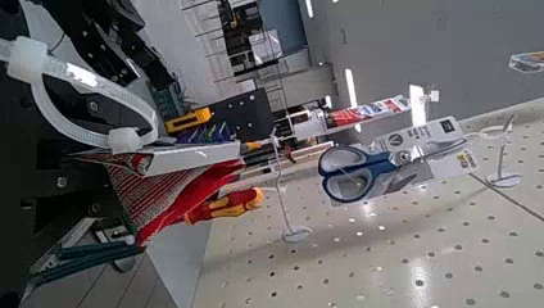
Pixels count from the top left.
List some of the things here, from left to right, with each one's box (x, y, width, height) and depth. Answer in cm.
- yellow tool: [166, 108, 46, 25], 296.9 cm
- yellow tool: [183, 187, 81, 38], 33.5 cm
- metal pegboard hook: [271, 127, 42, 116], 37.7 cm
- toothpaste tube: [295, 95, 116, 45], 48.3 cm
- blue scissors: [318, 139, 149, 64], 32.5 cm
- metal pegboard hook: [486, 114, 35, 75], 36.3 cm

